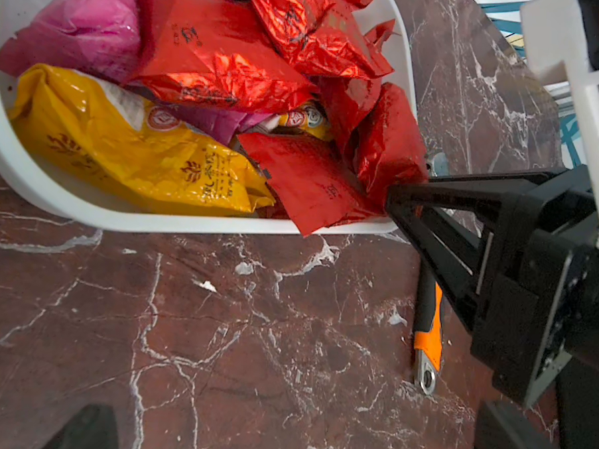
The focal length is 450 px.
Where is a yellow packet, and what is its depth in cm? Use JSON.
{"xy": [107, 134], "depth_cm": 16.6}
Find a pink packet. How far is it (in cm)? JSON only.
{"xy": [85, 32], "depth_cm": 16.6}
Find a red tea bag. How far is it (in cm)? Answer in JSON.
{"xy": [209, 60], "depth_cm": 17.7}
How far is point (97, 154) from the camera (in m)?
0.155
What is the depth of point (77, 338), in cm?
19.6
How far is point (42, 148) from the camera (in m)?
0.157
